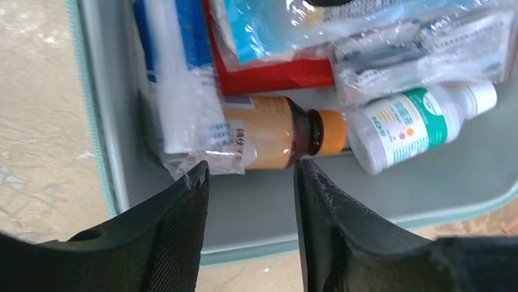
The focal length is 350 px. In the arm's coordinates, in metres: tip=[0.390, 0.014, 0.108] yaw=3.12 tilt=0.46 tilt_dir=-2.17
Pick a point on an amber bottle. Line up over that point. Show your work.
Amber bottle: at (272, 141)
Spot straight below the gripper: (237, 114)
Gap right in the image ≈ 0.017 m
Gap up in the image ≈ -0.016 m
Image right, in the arm's axes = (cos(yaw), sin(yaw)) = (cos(3.12), sin(3.12)) = (-1.000, 0.022)
Image up, in the arm's axes = (-sin(yaw), cos(yaw)) = (-0.022, -1.000)
Move = gap right · image right + gap up · image up = 0.017 · (-1.000, 0.022) + (-0.016) · (-0.022, -1.000) = (-0.017, 0.016) m
Goal = tip + move = (0.390, 0.014) + (-0.017, 0.016) = (0.373, 0.030) m
Length of the move = √((-0.017)² + 0.016²) = 0.023 m
Lined up before the move (within 0.02 m)? 0.023 ≥ 0.02, so no
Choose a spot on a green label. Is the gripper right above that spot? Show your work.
Green label: at (416, 127)
Spot straight below the gripper: (237, 114)
Gap right in the image ≈ 0.111 m
Gap up in the image ≈ -0.021 m
Image right, in the arm's axes = (cos(yaw), sin(yaw)) = (cos(3.12), sin(3.12)) = (-1.000, 0.022)
Image up, in the arm's axes = (-sin(yaw), cos(yaw)) = (-0.022, -1.000)
Move = gap right · image right + gap up · image up = 0.111 · (-1.000, 0.022) + (-0.021) · (-0.022, -1.000) = (-0.111, 0.023) m
Goal = tip + move = (0.390, 0.014) + (-0.111, 0.023) = (0.279, 0.037) m
Length of the move = √((-0.111)² + 0.023²) = 0.113 m
Lined up (within 0.02 m)? 0.113 ≥ 0.02, so no
